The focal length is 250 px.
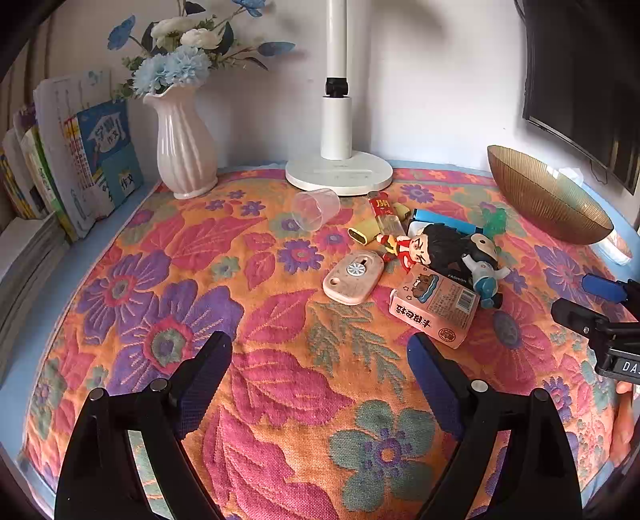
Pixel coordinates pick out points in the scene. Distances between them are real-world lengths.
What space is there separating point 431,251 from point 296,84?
1.198ft

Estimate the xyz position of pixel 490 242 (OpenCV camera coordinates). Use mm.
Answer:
(147, -21, 171)

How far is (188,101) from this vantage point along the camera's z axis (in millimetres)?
235

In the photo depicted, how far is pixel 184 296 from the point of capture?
176mm

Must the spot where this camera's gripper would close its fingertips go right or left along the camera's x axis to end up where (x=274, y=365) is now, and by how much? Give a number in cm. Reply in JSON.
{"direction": "left", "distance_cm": 2.6}

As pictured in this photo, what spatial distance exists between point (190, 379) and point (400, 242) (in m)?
0.166

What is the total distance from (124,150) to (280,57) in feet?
1.143

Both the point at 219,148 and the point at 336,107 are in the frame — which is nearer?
the point at 336,107

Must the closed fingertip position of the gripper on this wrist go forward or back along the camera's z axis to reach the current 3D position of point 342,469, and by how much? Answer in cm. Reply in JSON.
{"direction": "back", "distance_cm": 3.9}

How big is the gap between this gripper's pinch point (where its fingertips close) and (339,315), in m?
0.039

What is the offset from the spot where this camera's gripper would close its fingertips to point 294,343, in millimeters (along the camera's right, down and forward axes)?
(-14, 13, 19)

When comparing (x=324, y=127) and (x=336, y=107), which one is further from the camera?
(x=324, y=127)

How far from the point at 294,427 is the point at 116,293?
0.197 metres

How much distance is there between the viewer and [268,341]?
150mm

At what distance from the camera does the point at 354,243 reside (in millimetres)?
223

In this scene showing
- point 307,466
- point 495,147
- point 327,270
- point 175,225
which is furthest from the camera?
point 495,147

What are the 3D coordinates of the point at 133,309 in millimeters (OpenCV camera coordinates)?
(-154, 36, 161)

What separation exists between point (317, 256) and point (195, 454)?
175 millimetres

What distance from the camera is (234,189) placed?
1.012 feet

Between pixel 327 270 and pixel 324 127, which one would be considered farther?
pixel 324 127

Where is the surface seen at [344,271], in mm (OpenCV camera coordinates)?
(20, 3, 182)

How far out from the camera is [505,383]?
11.3 centimetres

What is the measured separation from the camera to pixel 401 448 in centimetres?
9.7

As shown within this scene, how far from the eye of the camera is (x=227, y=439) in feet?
0.334

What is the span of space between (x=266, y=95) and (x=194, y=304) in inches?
14.52

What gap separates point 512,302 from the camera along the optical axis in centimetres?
16.3

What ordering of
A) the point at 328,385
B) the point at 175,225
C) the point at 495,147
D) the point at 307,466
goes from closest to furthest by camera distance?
the point at 307,466 → the point at 328,385 → the point at 175,225 → the point at 495,147
